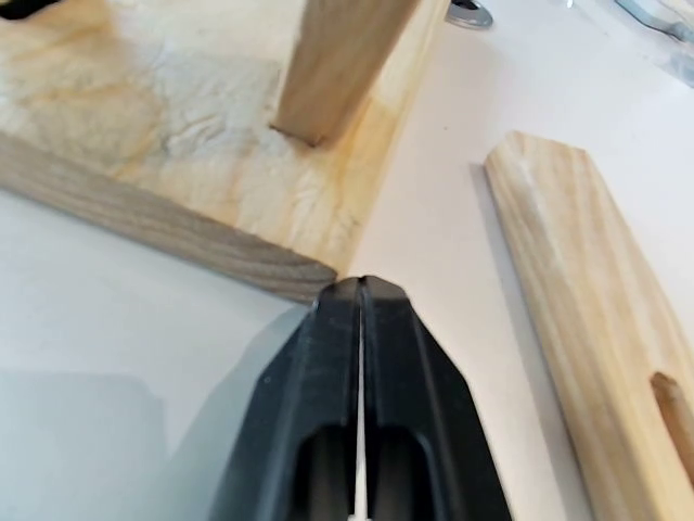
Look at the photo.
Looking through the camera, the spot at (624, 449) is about 3in away.
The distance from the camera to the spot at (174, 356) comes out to 3in.
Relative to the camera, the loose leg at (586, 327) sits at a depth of 4in.
